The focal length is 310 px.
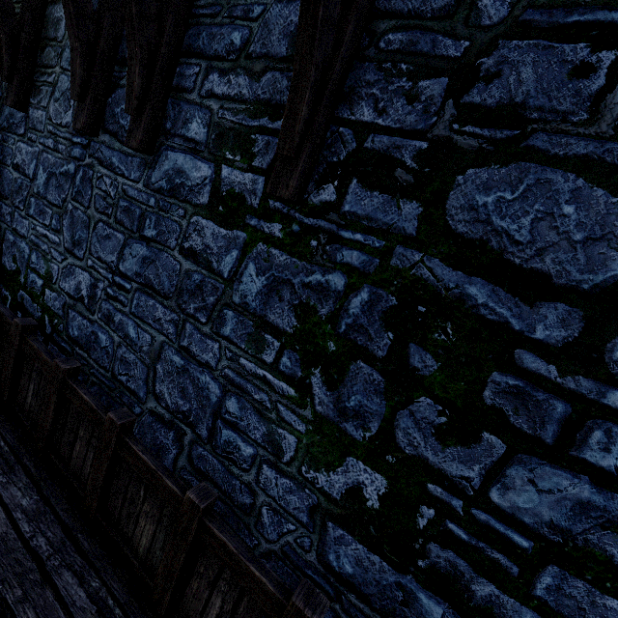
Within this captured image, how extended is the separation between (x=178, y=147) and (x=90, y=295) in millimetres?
1872

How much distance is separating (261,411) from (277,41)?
8.94 ft

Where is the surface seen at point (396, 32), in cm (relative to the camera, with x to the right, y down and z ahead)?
(53, -167, 186)

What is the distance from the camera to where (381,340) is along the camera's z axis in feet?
6.26

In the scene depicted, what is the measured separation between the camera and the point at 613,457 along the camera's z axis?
4.67 feet

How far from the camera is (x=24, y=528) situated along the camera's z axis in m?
2.53

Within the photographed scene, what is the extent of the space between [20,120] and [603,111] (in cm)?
599

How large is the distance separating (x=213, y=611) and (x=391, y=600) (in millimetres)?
1233

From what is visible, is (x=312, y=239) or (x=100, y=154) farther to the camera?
(x=100, y=154)

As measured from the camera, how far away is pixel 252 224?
92.7 inches

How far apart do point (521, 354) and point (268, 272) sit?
1634mm

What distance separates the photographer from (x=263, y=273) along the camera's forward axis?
7.58 ft

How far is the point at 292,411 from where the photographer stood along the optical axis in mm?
2199

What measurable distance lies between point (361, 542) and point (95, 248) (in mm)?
3627

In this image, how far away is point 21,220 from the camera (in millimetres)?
4055

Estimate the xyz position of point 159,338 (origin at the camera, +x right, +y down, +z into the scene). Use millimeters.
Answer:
(-1368, 270, 2834)

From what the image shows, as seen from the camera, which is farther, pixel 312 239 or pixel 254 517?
pixel 254 517

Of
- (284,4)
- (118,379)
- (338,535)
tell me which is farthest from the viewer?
(118,379)

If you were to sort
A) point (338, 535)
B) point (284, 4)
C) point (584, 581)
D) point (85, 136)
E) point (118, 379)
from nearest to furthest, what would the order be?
1. point (584, 581)
2. point (338, 535)
3. point (284, 4)
4. point (118, 379)
5. point (85, 136)

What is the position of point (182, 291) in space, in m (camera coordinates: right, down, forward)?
(-1.11, -0.16, 2.70)

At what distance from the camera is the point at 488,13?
5.40ft

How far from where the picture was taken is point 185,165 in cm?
268

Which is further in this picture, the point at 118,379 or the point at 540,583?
the point at 118,379
